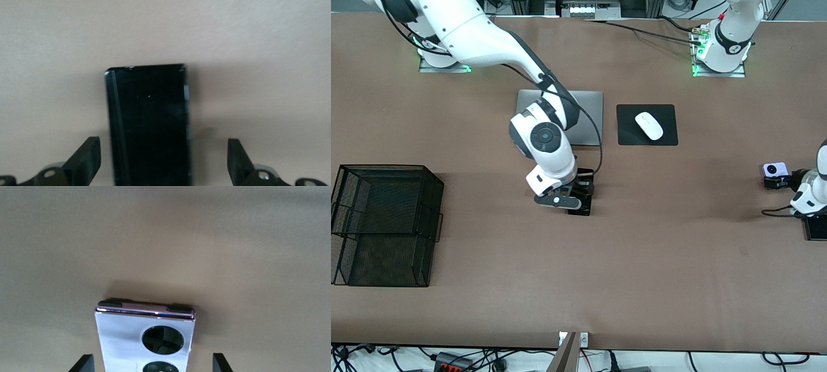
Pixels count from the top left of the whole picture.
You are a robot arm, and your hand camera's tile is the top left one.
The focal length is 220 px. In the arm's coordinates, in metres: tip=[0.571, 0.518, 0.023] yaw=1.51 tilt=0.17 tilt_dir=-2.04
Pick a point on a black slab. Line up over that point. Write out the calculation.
Black slab: pixel (149, 128)
Where the gripper would land: (168, 137)
Error right in the picture ≈ -0.016 m
Error up in the picture ≈ 0.007 m
Picture right, in the arm's axes = (cos(yaw), sin(yaw)) = (cos(1.51), sin(1.51)) = (0.061, 0.998)
Picture up, in the arm's axes = (-sin(yaw), cos(yaw)) = (-0.998, 0.061)
Move = error right × picture right + error up × picture up = -0.016 × (0.061, 0.998) + 0.007 × (-0.998, 0.061) = (-0.008, -0.016) m
Goal = tip + move = (0.571, 0.518) + (-0.008, -0.016) = (0.563, 0.502) m
Distance to move = √((-0.008)² + (-0.016)²) = 0.018 m
Already lined up (within 0.02 m)? 0.018 < 0.02, so yes
